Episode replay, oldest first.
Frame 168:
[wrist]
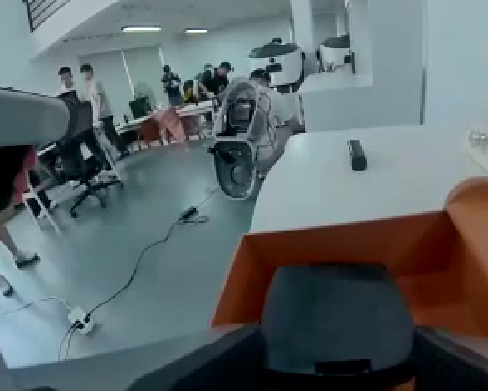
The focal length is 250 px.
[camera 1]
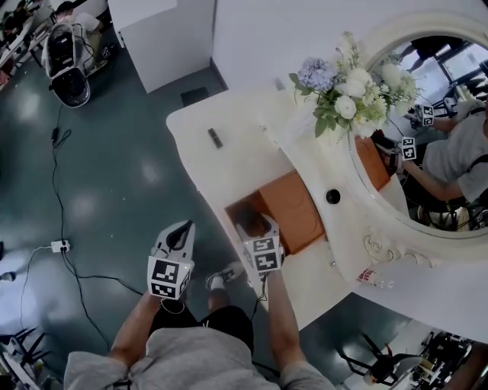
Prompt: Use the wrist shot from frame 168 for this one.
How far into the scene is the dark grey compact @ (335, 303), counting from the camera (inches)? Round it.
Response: 4 inches

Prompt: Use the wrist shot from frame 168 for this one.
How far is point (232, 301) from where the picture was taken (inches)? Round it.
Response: 5 inches

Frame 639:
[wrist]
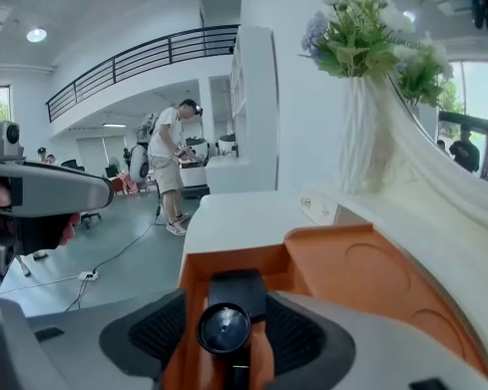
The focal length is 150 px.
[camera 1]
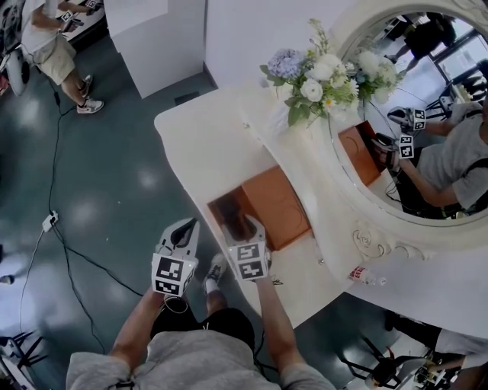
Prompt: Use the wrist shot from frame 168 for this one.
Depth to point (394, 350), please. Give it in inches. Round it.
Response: 3 inches

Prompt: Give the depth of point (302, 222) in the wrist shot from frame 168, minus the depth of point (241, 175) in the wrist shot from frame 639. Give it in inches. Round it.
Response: -40 inches

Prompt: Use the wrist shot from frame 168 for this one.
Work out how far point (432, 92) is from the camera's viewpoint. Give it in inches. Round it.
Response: 32 inches

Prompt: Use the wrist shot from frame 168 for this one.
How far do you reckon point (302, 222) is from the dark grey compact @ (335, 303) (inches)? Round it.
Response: 6 inches

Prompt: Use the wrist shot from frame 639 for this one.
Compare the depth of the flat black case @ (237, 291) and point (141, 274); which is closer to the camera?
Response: the flat black case @ (237, 291)

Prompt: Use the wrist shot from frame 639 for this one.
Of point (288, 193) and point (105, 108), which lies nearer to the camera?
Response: point (288, 193)

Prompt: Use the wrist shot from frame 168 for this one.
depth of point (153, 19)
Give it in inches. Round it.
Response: 168 inches

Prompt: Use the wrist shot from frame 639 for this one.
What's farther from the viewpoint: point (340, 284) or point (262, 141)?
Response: point (262, 141)

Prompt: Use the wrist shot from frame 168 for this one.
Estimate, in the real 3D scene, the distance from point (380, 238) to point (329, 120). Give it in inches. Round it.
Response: 45 inches

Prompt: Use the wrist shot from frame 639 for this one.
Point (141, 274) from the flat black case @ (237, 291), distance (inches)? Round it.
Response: 54 inches

